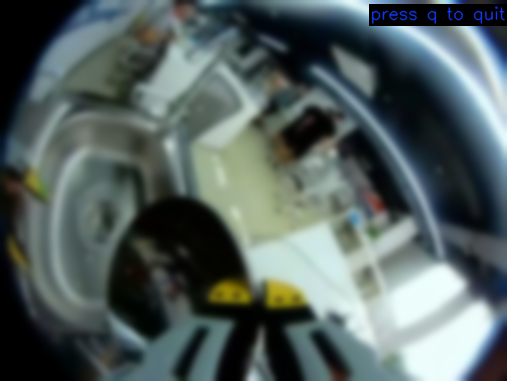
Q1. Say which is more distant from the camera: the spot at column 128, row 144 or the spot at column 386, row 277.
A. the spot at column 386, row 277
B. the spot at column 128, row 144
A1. A

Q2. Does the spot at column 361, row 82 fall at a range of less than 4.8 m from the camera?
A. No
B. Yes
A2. B

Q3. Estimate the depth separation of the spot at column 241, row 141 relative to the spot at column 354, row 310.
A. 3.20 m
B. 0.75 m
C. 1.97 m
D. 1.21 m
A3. C

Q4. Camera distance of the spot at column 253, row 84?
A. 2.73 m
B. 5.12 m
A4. A

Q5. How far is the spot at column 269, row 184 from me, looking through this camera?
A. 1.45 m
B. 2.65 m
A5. B

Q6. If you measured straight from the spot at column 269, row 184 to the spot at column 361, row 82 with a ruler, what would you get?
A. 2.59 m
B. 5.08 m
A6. A

